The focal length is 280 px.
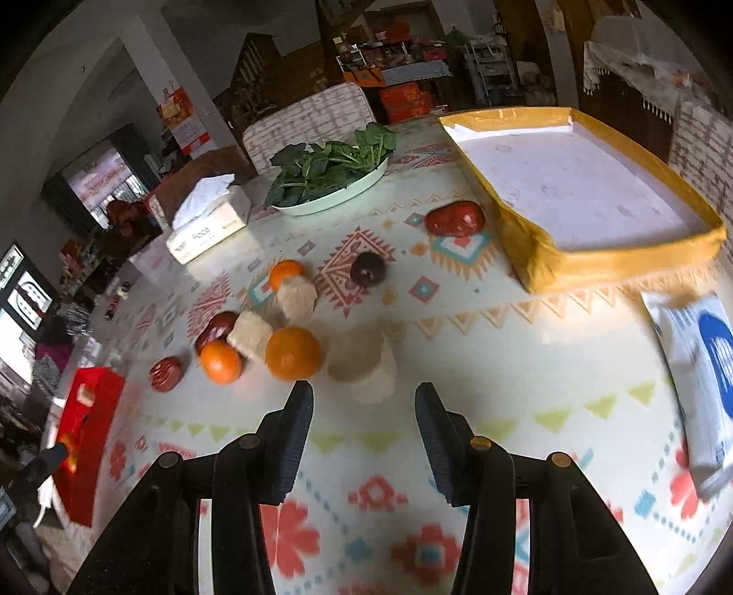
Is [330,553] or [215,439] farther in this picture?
[215,439]

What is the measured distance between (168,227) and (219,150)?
1.219 feet

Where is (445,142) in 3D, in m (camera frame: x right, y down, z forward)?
(0.120, -0.253, 0.339)

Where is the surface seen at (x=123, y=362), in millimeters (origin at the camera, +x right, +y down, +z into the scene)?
(-358, 69, 304)

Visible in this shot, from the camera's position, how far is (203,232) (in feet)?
1.189

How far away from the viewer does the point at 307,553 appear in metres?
0.105

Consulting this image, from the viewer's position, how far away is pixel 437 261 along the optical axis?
19.9 cm

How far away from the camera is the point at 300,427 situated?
0.096 m

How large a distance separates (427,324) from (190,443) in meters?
0.199

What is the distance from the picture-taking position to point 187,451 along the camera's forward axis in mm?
171

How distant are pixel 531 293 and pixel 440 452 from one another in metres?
0.125

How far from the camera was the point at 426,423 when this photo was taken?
0.311ft

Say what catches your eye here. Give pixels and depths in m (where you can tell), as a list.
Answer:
- dark plum (367, 268): 0.192 m
- pale chunk (297, 298): 0.196 m
- yellow-edged tray (618, 261)

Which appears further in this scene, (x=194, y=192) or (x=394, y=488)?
(x=194, y=192)

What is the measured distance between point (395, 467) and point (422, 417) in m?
0.044

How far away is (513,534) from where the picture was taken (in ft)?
0.134

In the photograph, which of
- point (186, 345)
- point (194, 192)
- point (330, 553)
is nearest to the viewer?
point (330, 553)

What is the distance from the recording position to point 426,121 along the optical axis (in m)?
0.435
